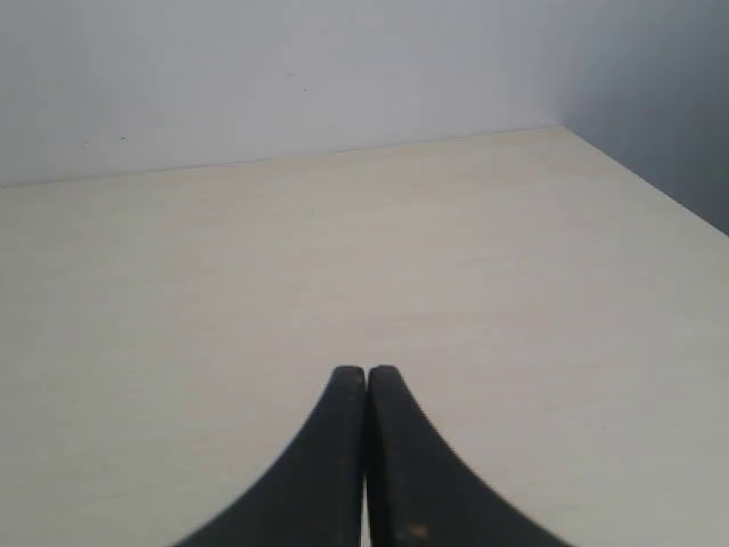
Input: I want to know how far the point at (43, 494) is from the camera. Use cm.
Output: 30.9 cm.
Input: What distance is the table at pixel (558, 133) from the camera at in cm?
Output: 72.3 cm.
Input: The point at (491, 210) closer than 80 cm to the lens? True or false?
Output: True.
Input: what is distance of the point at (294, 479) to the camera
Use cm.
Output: 7.6 cm.
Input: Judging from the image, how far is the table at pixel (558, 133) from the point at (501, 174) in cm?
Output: 15.0 cm.
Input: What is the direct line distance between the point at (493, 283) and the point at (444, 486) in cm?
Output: 39.6 cm.
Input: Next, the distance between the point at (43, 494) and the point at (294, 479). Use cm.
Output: 30.3 cm.
